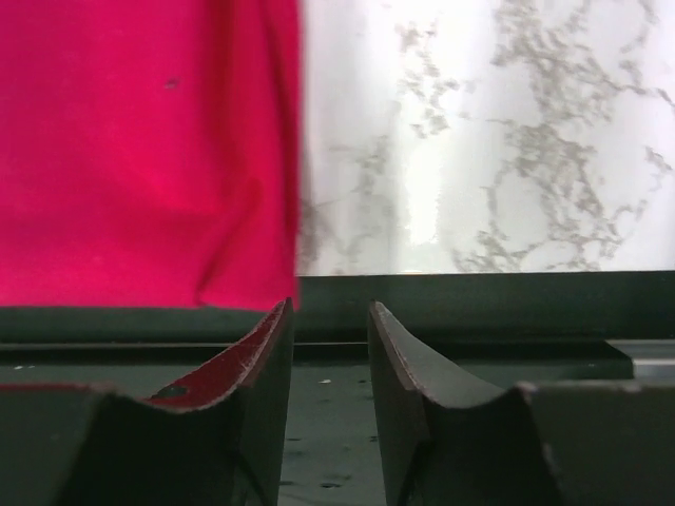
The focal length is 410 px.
Roughly how far is point 495,299 from point 477,196 in the actual scene?

0.045 meters

Distance of point 300,417 from the lens?

0.188 meters

Next, the distance between point 451,491 and point 522,61.

0.152 meters

In the actual world, point 400,435 is how far from point 326,89?

0.127 meters

between point 400,435 and point 477,196 which is further from camera

point 477,196

In this picture, how far from the camera is point 495,299?

0.175 meters

Can you tell me whether point 451,491 or point 326,89 is closer to the camera?

point 451,491

Let me know the depth of point 522,61.

0.152 meters

